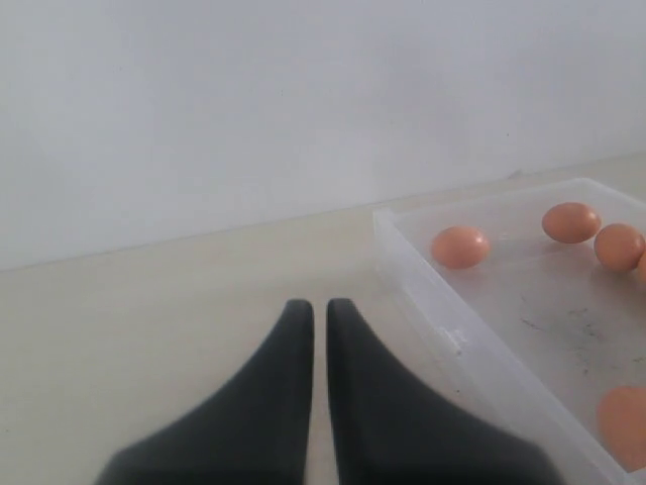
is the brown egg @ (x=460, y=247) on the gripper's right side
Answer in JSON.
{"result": true}
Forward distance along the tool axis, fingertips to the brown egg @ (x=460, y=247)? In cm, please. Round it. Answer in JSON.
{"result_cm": 34}
